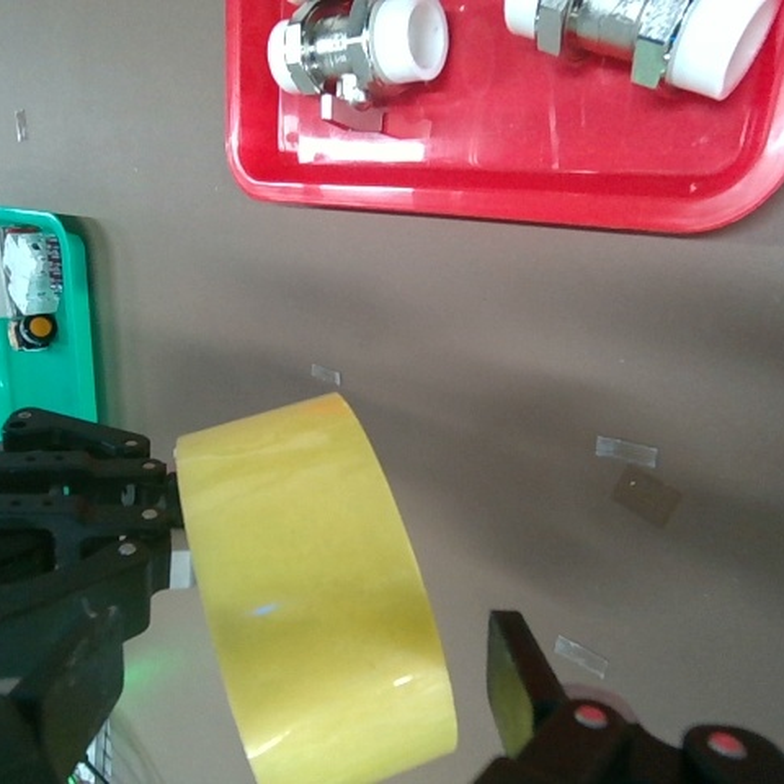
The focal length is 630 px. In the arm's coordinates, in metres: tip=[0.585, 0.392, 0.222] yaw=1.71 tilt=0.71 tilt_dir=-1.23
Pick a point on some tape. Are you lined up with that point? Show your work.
Tape: at (317, 572)
Where the gripper would land if it went straight down: (377, 580)
Error right in the picture ≈ -0.014 m
Error up in the picture ≈ 0.002 m
Picture right, in the arm's axes = (cos(yaw), sin(yaw)) = (cos(1.71), sin(1.71)) = (-0.139, 0.990)
Picture up, in the arm's axes = (-sin(yaw), cos(yaw)) = (-0.990, -0.139)
Move = error right × picture right + error up × picture up = -0.014 × (-0.139, 0.990) + 0.002 × (-0.990, -0.139) = (0.000, -0.014) m
Goal = tip + move = (0.585, 0.392) + (0.000, -0.014) = (0.585, 0.378) m
Distance to move = √(0.000² + (-0.014)²) = 0.014 m
Lined up (within 0.02 m)? 0.014 < 0.02, so yes
